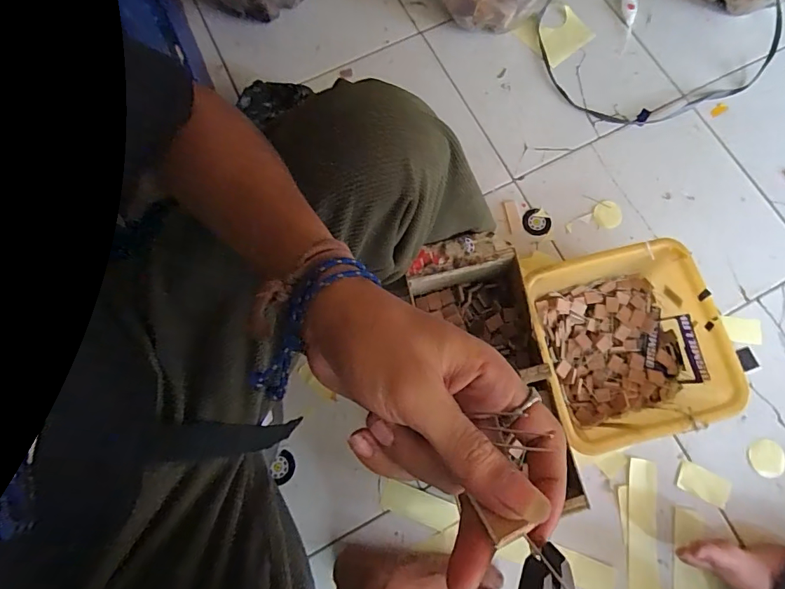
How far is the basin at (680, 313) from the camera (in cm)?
72.6
